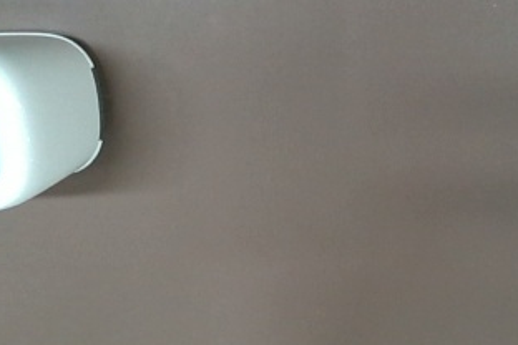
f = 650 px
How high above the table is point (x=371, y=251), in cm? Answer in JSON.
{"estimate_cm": 0.0}

